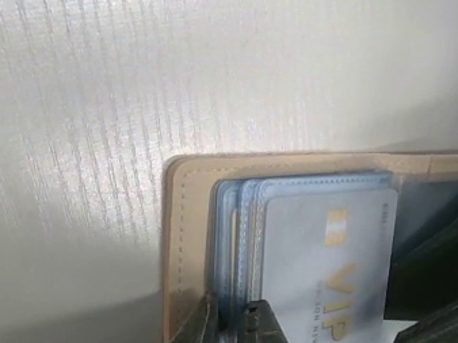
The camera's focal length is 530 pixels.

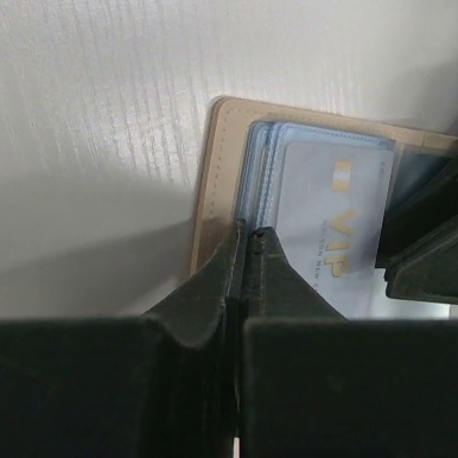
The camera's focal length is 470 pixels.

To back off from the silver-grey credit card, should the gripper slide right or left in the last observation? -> left
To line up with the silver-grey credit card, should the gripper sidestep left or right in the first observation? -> right
